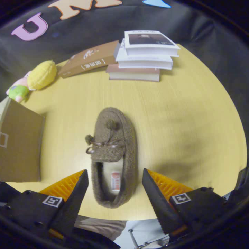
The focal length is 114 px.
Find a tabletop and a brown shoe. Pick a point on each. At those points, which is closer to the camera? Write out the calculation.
Tabletop: at (186, 114), depth ≈ 24.3 cm
Brown shoe: at (114, 151), depth ≈ 18.5 cm
Depths: 18.5 < 24.3
Closer to the camera: brown shoe
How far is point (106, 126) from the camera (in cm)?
21.1
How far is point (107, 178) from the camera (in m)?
0.213
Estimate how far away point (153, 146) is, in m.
0.241
